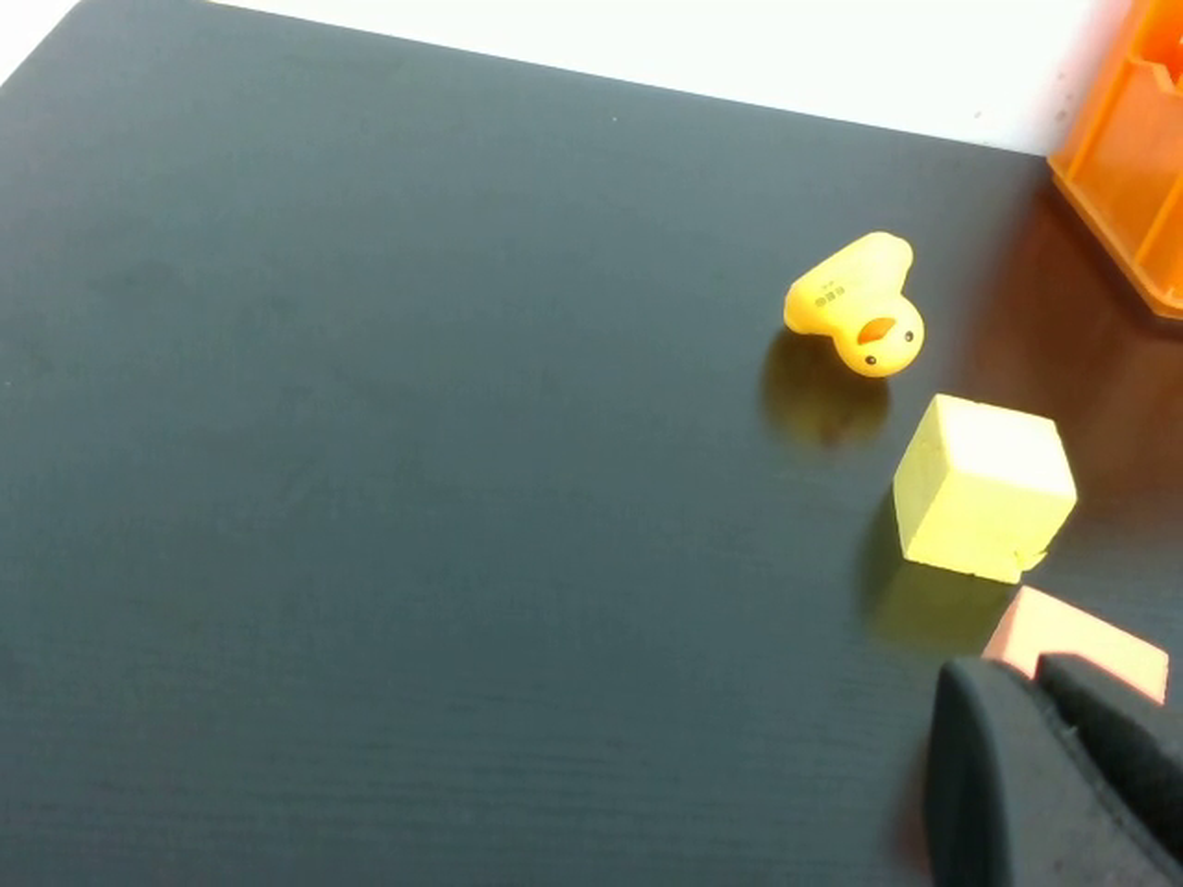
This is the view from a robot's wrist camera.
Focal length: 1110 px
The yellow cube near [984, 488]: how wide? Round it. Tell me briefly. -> My estimate is 5cm.
